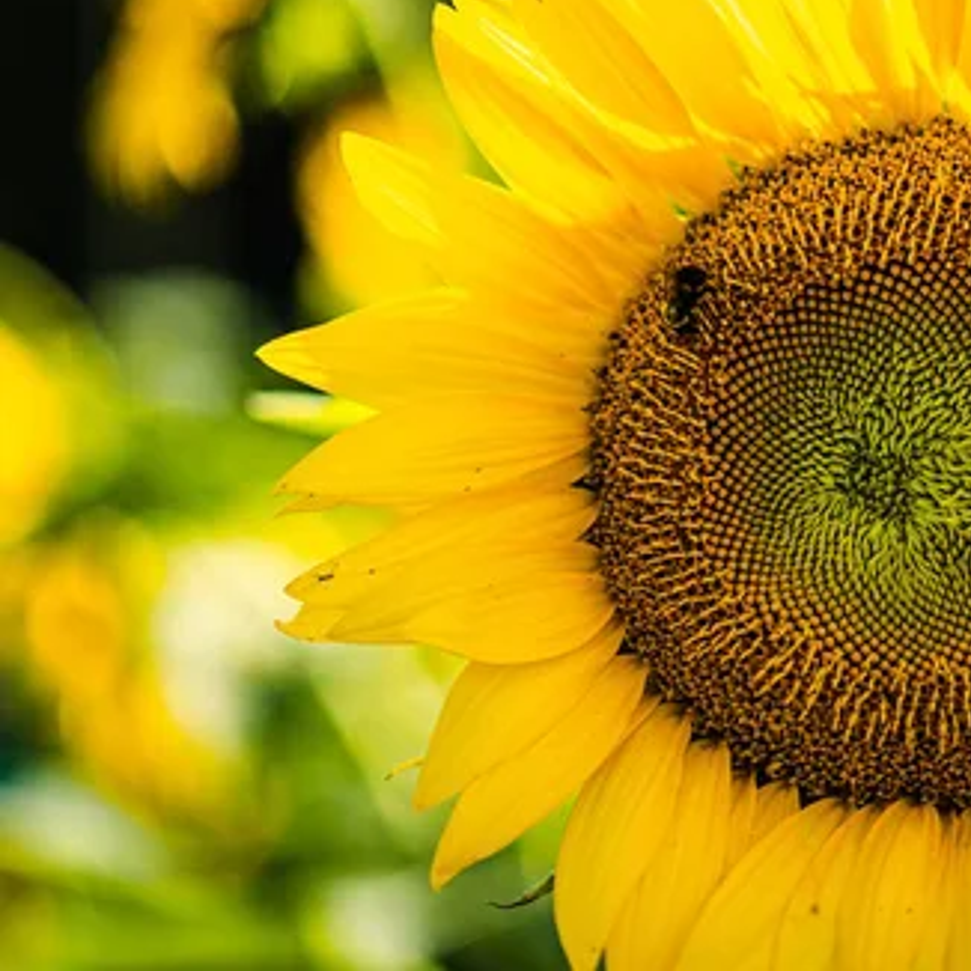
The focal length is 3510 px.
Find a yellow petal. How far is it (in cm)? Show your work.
Location: (433, 355)
Edge pixels: (260, 349), (594, 361)
Apparent span = √((594 - 260)² + (361 - 349)²) = 334 px
True span ≈ 5.8 cm
Depth = focal length × true span / apparent span = 3510 × 5.8 / 334 = 61.0 cm
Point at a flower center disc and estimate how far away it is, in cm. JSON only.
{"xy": [933, 466], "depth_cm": 60.7}
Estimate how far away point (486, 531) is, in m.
0.618
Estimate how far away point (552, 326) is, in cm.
62.4
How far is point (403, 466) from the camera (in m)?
0.606
